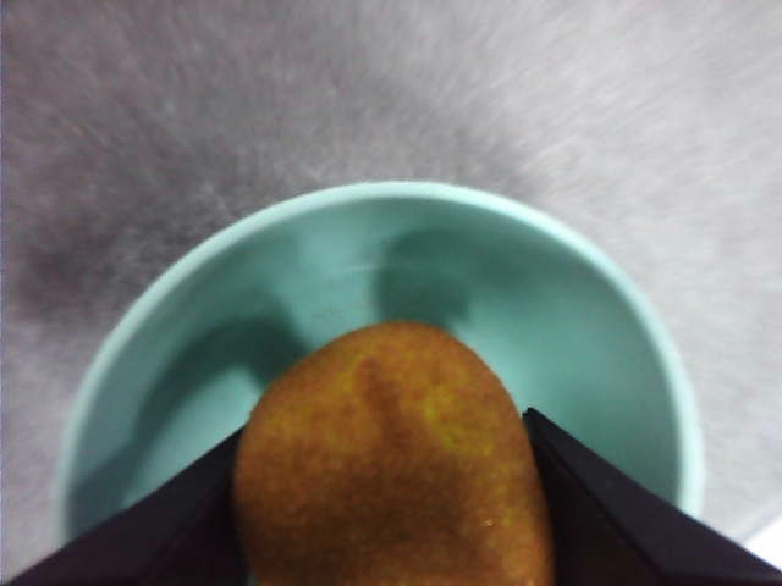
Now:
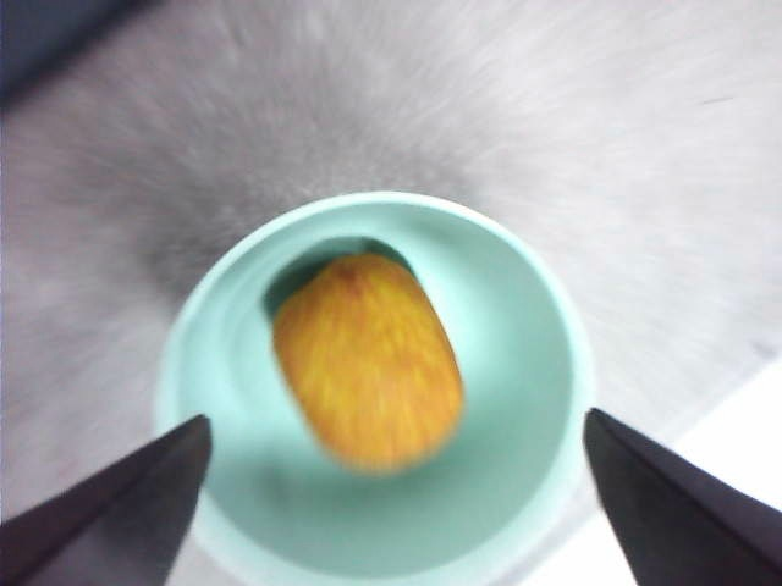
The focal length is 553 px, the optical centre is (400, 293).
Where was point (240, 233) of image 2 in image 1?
[220, 221]
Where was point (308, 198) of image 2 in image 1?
[316, 183]
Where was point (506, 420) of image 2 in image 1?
hidden
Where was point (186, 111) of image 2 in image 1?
[165, 53]
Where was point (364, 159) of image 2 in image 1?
[394, 141]
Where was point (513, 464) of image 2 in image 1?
hidden
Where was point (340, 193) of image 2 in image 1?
[358, 182]
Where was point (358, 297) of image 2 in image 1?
moved
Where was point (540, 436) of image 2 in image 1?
hidden
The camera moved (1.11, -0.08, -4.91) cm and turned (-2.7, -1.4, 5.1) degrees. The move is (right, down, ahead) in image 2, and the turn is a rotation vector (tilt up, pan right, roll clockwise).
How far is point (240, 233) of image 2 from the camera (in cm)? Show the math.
Match in image 1: (220, 221)
Lens distortion: small
Without the rotation = (220, 221) rotated by (2.7, 1.4, -5.1) degrees = (227, 211)
Shift in y = 211 - 233 = -22 px
Pixels from centre = 211 - 293 = -82 px
Depth = (focal length * move down - pixels from centre * move ahead) / shift = (553 * (-0.08) - (-82) * (-4.91)) / (-22) = (-44.24 - 402.62) / (-22) = -446.86 / (-22) = 20.3 cm
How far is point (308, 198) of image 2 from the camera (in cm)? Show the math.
Match in image 1: (316, 183)
Lens distortion: small
Without the rotation = (316, 183) rotated by (2.7, 1.4, -5.1) degrees = (318, 164)
Shift in y = 164 - 198 = -34 px
Pixels from centre = 164 - 293 = -129 px
Depth = (focal length * move down - pixels from centre * move ahead) / shift = (553 * (-0.08) - (-129) * (-4.91)) / (-34) = (-44.24 - 633.39) / (-34) = -677.63 / (-34) = 19.9 cm
